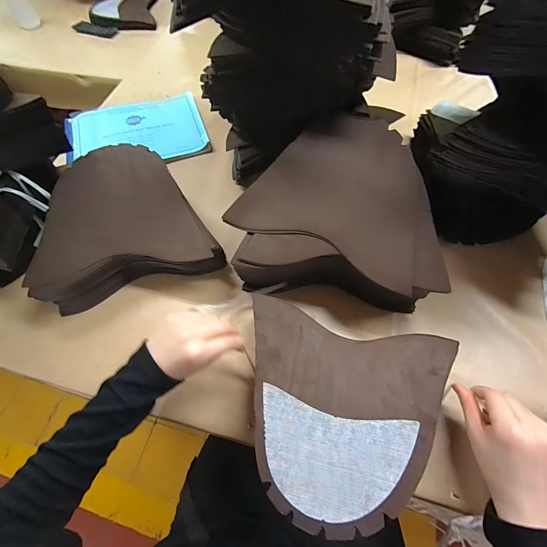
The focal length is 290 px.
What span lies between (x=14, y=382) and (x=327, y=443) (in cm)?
134.9

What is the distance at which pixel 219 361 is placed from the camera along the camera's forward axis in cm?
41.4

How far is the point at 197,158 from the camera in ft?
1.92

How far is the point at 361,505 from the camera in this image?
0.888 ft

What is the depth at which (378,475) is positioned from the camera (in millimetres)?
284

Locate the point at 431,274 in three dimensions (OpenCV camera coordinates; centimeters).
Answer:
(19.6, 0.1, 35.7)

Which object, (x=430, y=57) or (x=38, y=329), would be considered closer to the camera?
(x=38, y=329)

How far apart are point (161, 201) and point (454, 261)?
484 millimetres

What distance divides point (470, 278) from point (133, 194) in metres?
0.55

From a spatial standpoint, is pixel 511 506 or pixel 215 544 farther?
pixel 215 544

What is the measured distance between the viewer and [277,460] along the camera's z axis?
11.47 inches

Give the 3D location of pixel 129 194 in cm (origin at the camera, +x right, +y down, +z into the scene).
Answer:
(-22.0, -12.1, 44.0)

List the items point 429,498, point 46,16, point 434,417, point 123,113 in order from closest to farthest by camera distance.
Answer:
1. point 434,417
2. point 429,498
3. point 123,113
4. point 46,16

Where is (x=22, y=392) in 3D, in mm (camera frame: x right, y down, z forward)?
(-949, 449, 1089)

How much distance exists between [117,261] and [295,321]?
0.28 metres

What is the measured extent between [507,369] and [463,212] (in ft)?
0.79

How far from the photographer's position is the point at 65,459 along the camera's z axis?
12.88 inches

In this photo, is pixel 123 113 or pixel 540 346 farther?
pixel 123 113

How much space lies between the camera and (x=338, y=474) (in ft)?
0.94

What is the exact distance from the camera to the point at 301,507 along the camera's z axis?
270 millimetres

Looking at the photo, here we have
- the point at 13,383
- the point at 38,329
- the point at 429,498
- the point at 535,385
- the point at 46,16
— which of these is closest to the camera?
the point at 429,498

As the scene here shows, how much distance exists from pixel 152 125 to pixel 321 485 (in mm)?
715

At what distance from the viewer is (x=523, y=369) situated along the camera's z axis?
402mm
